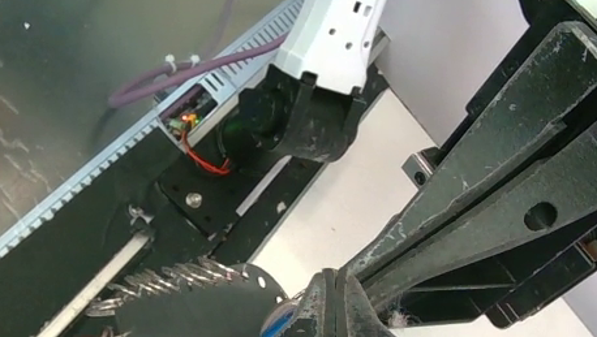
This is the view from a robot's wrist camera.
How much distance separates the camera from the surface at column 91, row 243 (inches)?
about 18.2 in
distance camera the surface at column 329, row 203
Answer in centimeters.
about 62.7 cm
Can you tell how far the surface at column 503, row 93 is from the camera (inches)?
about 6.2 in
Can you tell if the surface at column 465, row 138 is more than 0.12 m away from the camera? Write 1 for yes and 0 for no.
1
